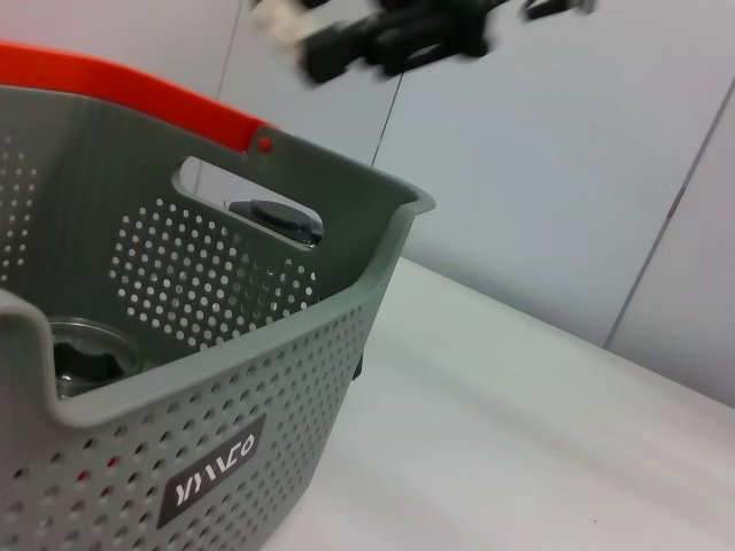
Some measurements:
### Between the spot at (549, 116) and the spot at (188, 352), which is further from where the shot was taken? Tell me briefly.
The farther one is the spot at (549, 116).

### How much distance separates the camera from the spot at (320, 186)? Tell me briefly.
It's about 41.8 cm away.

### How far is the spot at (145, 235) from me, looking through this camera? Tell me briefly.
The camera is 47.0 cm from the spot at (145, 235).

### Let me know how far beyond the spot at (699, 408) the spot at (542, 163) sits along the viewing direction. Tell me briefly.
The spot at (542, 163) is 12.6 cm farther back.

